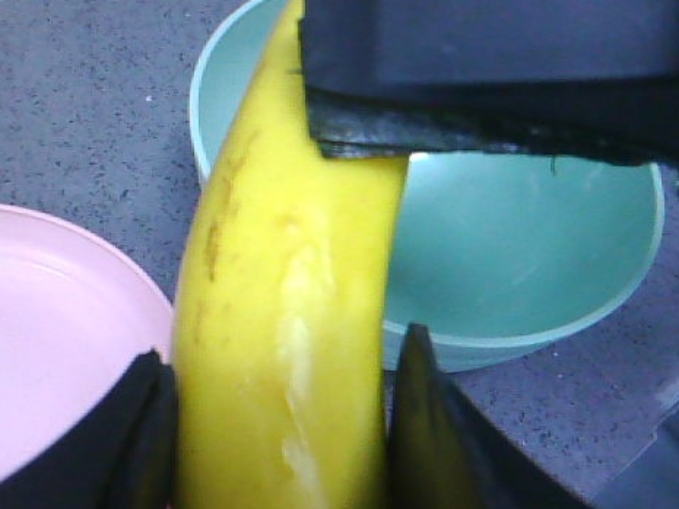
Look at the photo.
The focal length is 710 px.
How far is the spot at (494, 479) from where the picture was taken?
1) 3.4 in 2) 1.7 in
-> 1
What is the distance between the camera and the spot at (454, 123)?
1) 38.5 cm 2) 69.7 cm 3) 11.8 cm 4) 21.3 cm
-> 3
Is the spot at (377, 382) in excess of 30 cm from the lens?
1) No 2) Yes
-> 1
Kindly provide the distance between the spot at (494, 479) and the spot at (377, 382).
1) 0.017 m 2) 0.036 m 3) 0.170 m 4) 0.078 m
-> 2
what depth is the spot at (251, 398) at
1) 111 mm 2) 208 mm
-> 1
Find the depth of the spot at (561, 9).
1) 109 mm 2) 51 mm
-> 1
